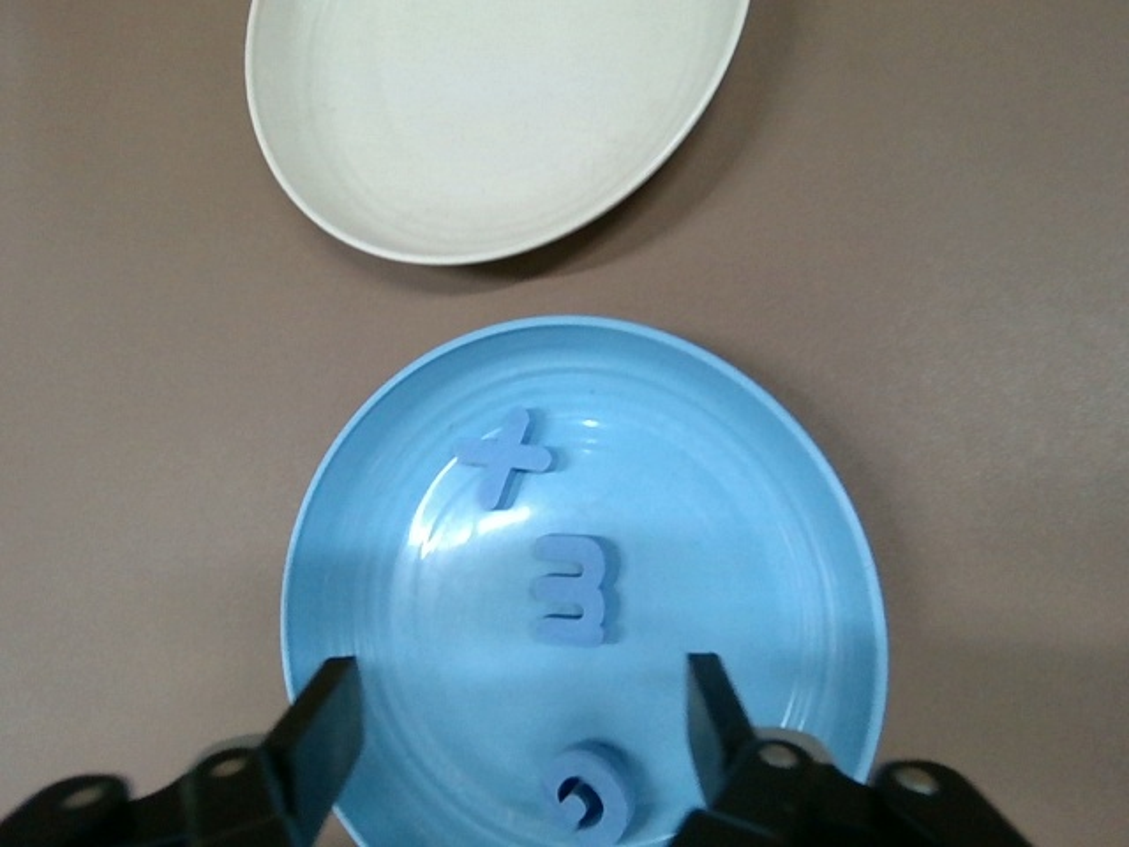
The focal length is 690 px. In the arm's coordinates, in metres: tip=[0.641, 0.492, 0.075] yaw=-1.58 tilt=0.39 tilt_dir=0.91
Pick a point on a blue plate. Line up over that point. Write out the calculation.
Blue plate: at (718, 519)
Where the gripper would land: (590, 631)
Error right in the picture: about 0.042 m
Error up in the picture: about 0.035 m
Picture right, in the arm's axes = (cos(yaw), sin(yaw)) = (cos(-1.58), sin(-1.58)) = (-0.009, -1.000)
Picture up, in the arm's axes = (-sin(yaw), cos(yaw)) = (1.000, -0.009)
Move = error right * picture right + error up * picture up = 0.042 * (-0.009, -1.000) + 0.035 * (1.000, -0.009) = (0.035, -0.042) m
New position = tip + move = (0.641, 0.492) + (0.035, -0.042) = (0.676, 0.450) m
Distance to move = sqrt(0.035^2 + (-0.042)^2) = 0.055 m
Already lined up (within 0.02 m)? 0.055 >= 0.02, so no
